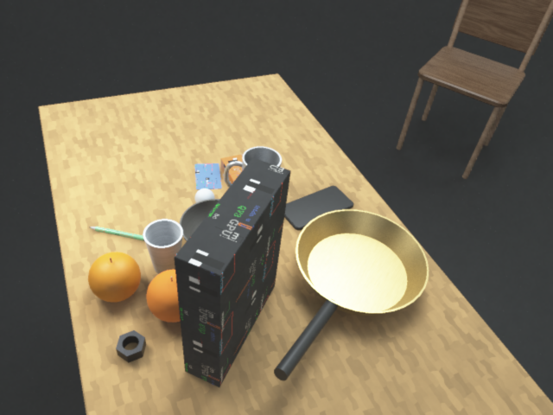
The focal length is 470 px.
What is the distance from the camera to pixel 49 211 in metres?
2.064

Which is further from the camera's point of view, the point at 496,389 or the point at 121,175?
the point at 121,175

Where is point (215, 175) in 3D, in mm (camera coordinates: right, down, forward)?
(-134, -72, 1047)

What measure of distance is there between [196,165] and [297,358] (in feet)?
1.767

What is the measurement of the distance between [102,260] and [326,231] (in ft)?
1.363

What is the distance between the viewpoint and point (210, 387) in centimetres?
70.3

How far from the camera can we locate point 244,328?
0.728 metres

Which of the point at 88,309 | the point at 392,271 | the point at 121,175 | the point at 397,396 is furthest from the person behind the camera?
the point at 121,175

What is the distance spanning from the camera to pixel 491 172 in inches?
100.21

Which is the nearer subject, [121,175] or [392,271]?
[392,271]

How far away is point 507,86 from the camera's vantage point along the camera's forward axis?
2.287 meters

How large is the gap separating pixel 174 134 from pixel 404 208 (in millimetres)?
1436

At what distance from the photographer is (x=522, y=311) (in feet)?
6.229

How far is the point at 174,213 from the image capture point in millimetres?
952

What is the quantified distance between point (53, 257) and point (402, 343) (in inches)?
61.28

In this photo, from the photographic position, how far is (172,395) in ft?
2.263

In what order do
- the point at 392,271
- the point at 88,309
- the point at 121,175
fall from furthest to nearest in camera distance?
the point at 121,175
the point at 392,271
the point at 88,309

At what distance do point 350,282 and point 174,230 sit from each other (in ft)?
1.074

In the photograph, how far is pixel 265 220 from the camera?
622mm

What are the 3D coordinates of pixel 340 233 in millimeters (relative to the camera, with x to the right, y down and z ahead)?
(127, 53, 946)

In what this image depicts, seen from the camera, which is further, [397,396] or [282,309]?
[282,309]

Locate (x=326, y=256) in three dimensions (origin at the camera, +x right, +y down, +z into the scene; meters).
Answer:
(0.094, 0.093, 0.902)

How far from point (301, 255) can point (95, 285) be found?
35.4 centimetres
